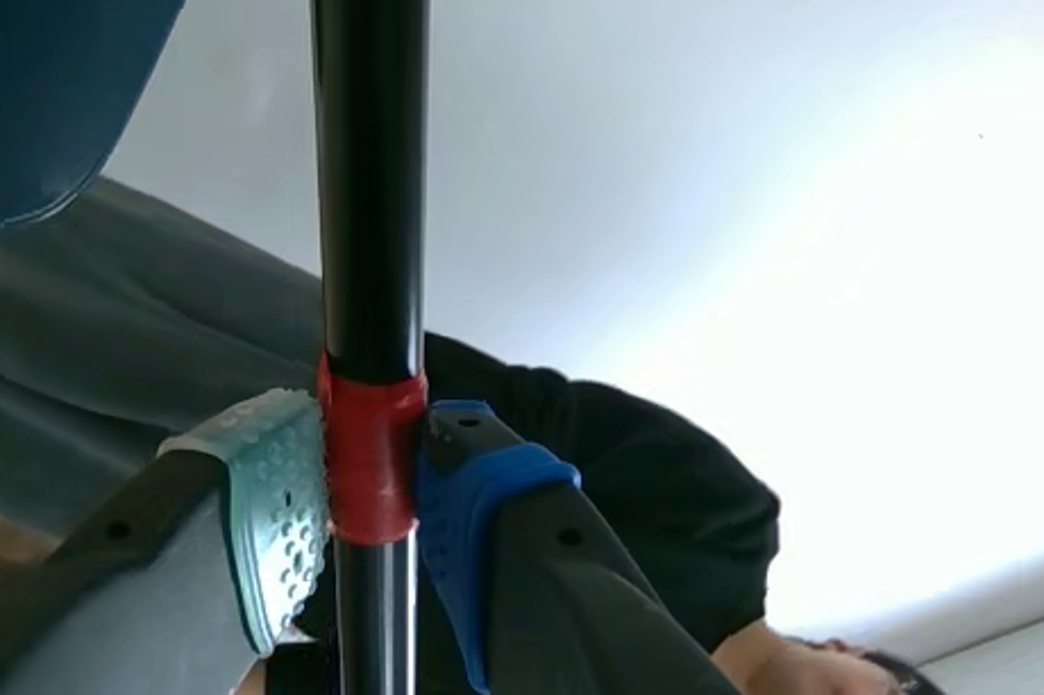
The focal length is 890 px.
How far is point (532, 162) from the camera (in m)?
1.417
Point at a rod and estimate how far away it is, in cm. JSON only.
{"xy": [366, 137], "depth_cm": 10.1}
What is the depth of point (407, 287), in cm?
11.2
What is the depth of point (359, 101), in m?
0.099
